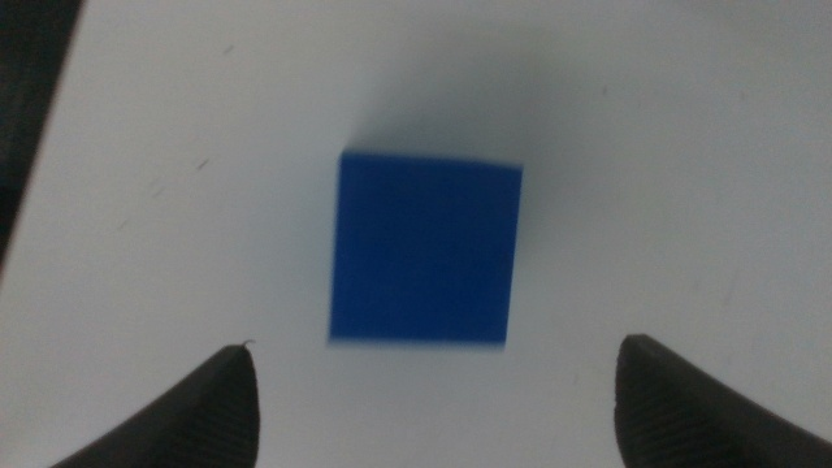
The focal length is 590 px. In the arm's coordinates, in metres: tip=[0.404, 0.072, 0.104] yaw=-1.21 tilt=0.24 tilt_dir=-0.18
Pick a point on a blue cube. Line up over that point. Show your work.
Blue cube: at (425, 250)
Where the gripper would land: (415, 315)
Error right in the picture ≈ 0.004 m
Error up in the picture ≈ 0.018 m
Picture right, in the arm's axes = (cos(yaw), sin(yaw)) = (cos(-1.21), sin(-1.21)) = (0.353, -0.936)
Picture up, in the arm's axes = (-sin(yaw), cos(yaw)) = (0.936, 0.353)
Move = error right · picture right + error up · picture up = 0.004 · (0.353, -0.936) + 0.018 · (0.936, 0.353) = (0.018, 0.003) m
New position = tip + move = (0.404, 0.072) + (0.018, 0.003) = (0.422, 0.075) m
Length of the move = √(0.018² + 0.003²) = 0.018 m
Already lined up (within 0.02 m)? 0.018 < 0.02, so yes
